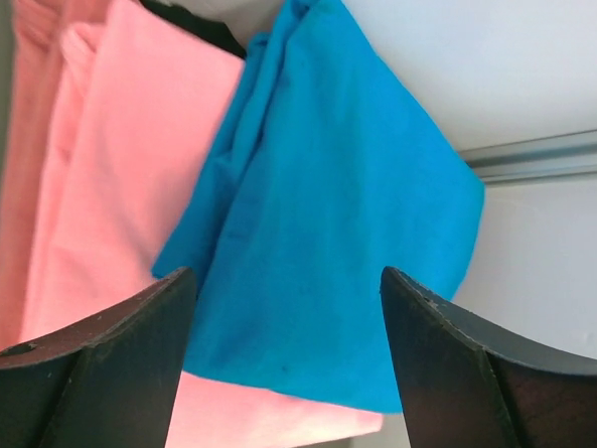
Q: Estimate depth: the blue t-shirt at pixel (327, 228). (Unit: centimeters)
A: 21.3cm
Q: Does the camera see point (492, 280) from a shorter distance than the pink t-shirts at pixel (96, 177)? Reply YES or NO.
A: NO
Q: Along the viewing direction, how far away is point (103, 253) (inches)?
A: 6.7in
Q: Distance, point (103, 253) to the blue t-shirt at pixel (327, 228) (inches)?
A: 4.3in
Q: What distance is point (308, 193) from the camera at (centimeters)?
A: 20.7cm
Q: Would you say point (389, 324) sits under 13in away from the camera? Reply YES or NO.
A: YES
